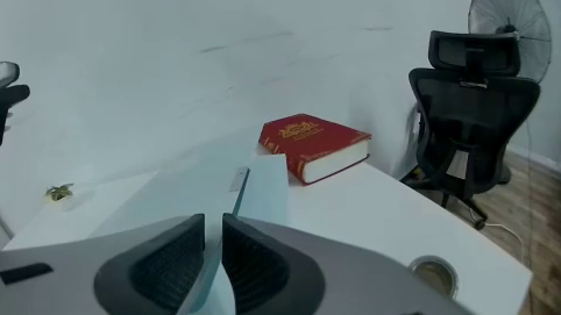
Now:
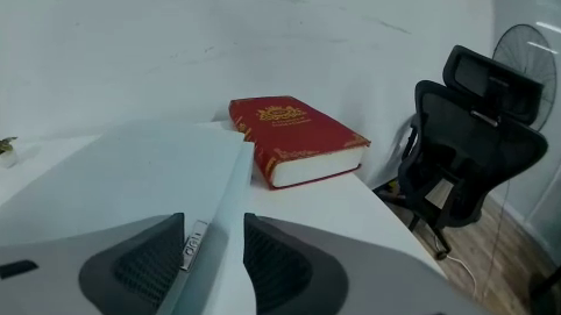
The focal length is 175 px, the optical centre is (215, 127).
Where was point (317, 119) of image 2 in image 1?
[327, 127]
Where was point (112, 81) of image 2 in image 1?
[154, 127]
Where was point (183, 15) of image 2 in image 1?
[204, 65]
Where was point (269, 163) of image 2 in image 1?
[299, 166]
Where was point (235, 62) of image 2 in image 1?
[252, 95]
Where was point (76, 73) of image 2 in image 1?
[121, 124]
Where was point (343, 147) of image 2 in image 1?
[351, 143]
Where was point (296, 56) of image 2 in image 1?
[299, 79]
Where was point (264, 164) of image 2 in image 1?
[296, 167]
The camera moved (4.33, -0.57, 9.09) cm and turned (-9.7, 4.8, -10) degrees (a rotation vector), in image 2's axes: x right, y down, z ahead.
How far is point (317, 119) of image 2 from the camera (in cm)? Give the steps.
Same point in image 1: (327, 127)
Lens distortion: too large to triangulate
Depth ≈ 30.8 cm
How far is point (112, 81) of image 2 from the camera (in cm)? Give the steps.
Same point in image 1: (154, 127)
Lens distortion: too large to triangulate
Depth ≈ 40.5 cm
